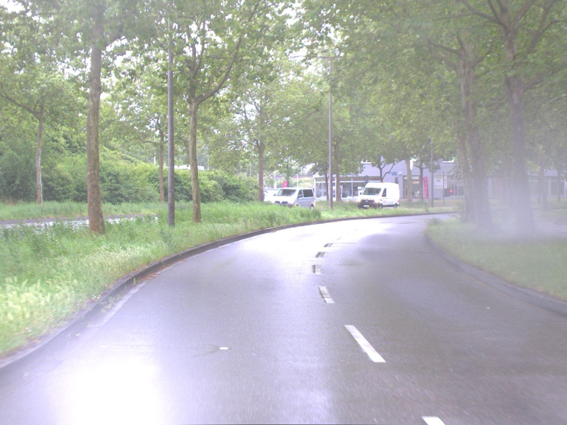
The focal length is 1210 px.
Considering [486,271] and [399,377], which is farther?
[486,271]

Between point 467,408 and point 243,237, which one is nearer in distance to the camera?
point 467,408

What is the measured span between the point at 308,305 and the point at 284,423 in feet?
27.9

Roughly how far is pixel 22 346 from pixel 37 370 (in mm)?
1663

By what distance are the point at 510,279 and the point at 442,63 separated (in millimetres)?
27396

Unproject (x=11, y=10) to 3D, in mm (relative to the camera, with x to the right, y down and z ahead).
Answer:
(-7866, -5810, 35058)

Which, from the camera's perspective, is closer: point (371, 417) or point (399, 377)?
point (371, 417)

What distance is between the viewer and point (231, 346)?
39.5 feet

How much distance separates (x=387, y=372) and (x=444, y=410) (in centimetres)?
192

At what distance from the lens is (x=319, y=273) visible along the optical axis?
73.3ft

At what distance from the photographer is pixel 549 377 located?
34.9 feet

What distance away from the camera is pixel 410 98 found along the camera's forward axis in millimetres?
52858

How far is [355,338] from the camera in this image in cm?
1310

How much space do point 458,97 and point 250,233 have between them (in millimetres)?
13126

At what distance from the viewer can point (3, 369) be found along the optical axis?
30.5 ft

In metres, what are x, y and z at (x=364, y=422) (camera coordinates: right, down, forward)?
(0.54, 1.41, 8.18)

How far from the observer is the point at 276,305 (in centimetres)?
1663

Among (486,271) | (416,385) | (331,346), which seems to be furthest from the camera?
(486,271)

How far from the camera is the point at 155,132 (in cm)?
7892

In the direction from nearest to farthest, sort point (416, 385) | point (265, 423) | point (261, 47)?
point (265, 423)
point (416, 385)
point (261, 47)

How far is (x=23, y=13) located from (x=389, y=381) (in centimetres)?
2326

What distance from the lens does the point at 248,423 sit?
8.14m

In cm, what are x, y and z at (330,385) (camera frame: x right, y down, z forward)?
(38, 140, 993)
